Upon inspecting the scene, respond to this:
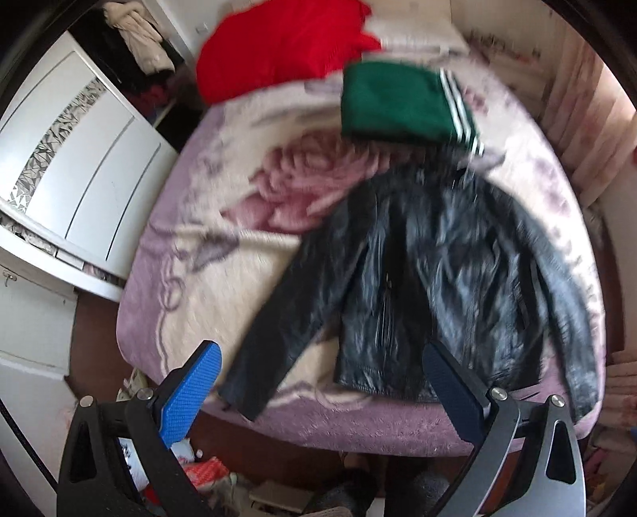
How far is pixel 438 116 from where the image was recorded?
38.4 cm

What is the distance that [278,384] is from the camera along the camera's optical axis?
1.193 ft

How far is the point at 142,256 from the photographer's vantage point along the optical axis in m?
0.62

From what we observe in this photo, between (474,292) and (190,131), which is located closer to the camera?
(474,292)

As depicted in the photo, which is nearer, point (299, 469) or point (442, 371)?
point (442, 371)

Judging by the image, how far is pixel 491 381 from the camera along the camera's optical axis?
0.29 metres

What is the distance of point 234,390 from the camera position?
37.8 cm

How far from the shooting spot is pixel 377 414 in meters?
0.33

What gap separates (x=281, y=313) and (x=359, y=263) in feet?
0.50

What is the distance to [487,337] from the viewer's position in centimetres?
31.5

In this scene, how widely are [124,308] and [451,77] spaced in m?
1.10

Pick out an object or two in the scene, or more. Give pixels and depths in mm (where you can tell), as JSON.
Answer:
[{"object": "lilac blanket", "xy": [191, 254], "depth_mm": 543}, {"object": "white wardrobe", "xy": [92, 179]}, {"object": "bed", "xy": [223, 278], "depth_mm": 477}]

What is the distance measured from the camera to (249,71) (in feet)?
2.27

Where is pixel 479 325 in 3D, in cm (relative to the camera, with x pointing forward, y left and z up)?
(32.7, -24.6, -8.6)

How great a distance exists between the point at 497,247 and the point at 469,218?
0.08 m

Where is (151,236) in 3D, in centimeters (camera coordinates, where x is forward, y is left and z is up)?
(63.5, 54.3, 10.9)

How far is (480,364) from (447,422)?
10.4 cm

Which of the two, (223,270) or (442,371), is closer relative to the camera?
(442,371)
